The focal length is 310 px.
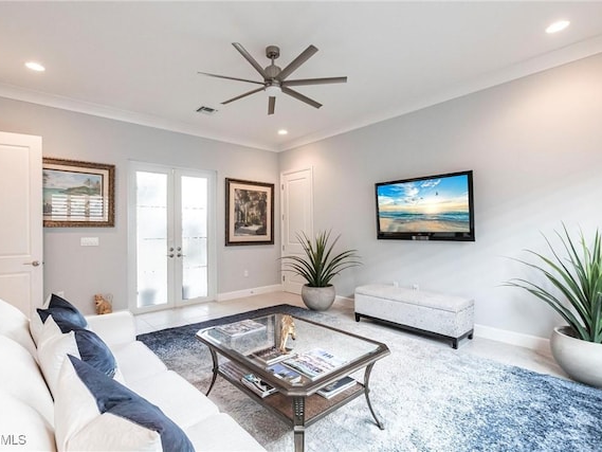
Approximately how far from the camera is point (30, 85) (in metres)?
3.42

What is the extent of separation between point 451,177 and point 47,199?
4911 millimetres

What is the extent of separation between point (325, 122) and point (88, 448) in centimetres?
482

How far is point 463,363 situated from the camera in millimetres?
2859

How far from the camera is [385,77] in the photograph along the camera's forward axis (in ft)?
11.4

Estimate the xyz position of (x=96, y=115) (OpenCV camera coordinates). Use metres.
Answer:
(-2.75, -1.48, 4.06)

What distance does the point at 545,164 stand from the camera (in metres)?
3.18

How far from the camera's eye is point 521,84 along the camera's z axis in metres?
3.31

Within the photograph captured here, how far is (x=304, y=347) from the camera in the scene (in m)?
2.16

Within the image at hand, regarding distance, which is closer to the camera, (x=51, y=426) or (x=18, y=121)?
(x=51, y=426)

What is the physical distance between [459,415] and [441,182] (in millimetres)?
2573

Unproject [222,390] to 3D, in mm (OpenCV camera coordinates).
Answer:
(-610, 1270, 2369)

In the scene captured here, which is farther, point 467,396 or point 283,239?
point 283,239

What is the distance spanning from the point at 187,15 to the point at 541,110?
3433 millimetres

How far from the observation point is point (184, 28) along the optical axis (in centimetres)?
252

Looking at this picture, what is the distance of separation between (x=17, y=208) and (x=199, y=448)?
3618 millimetres

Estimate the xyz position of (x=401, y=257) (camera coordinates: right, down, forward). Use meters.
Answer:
(1.38, 0.44, 4.31)

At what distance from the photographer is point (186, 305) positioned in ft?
16.1

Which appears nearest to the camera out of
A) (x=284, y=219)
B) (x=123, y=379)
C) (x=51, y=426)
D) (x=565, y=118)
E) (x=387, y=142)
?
(x=51, y=426)

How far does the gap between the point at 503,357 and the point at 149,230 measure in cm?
466

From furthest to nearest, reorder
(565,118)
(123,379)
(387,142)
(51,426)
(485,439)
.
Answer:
(387,142) → (565,118) → (485,439) → (123,379) → (51,426)

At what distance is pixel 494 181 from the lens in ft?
11.5

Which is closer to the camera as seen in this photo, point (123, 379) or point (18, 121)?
point (123, 379)
